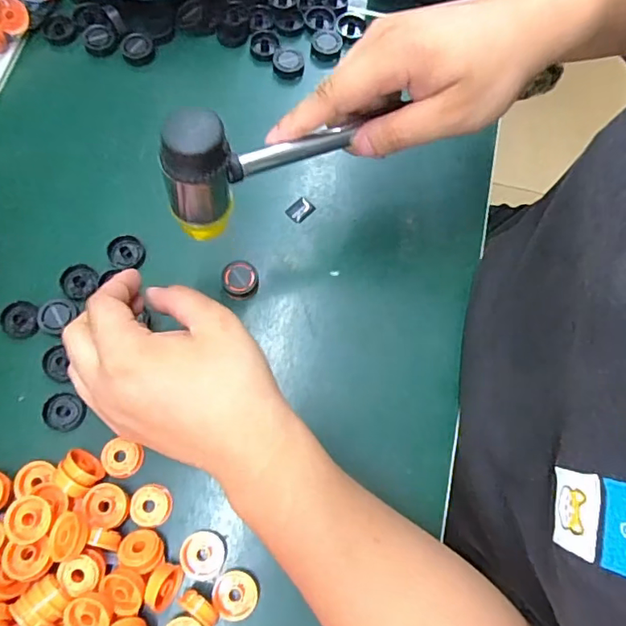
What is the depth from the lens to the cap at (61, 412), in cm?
34.1
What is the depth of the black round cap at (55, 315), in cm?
35.6
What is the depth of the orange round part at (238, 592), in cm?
31.0
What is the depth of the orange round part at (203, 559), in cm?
31.4
